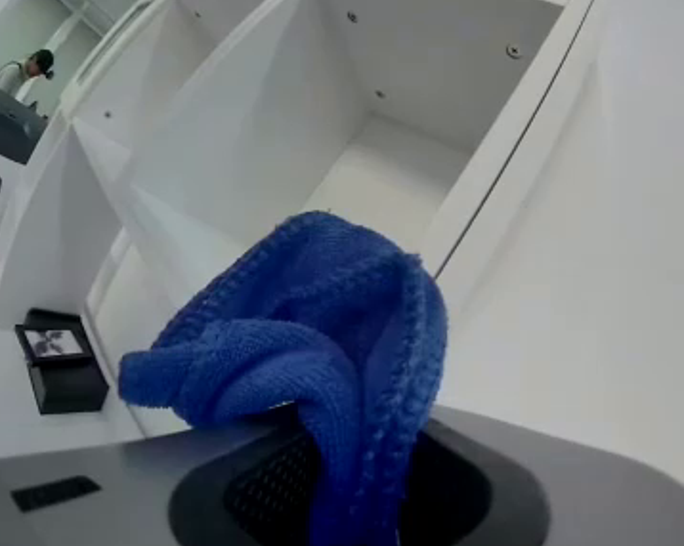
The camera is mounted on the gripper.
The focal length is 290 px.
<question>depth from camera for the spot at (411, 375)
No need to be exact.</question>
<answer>~73 mm</answer>
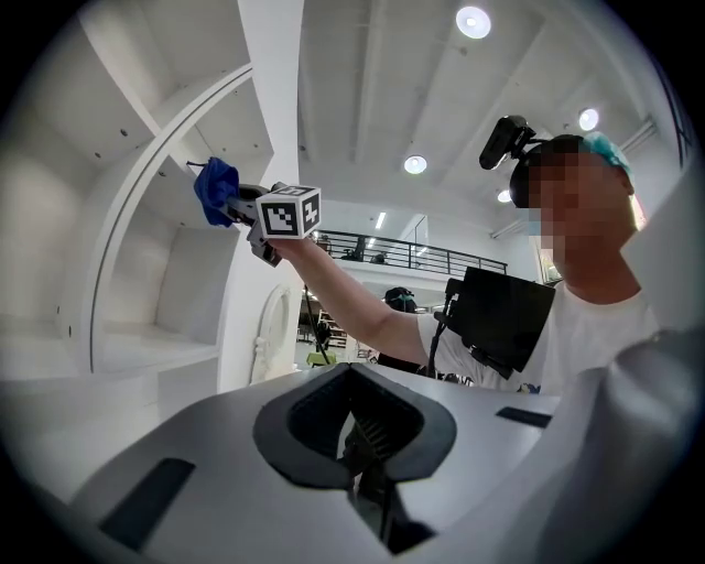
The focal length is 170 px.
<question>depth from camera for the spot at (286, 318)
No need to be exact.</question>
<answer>~1540 mm</answer>
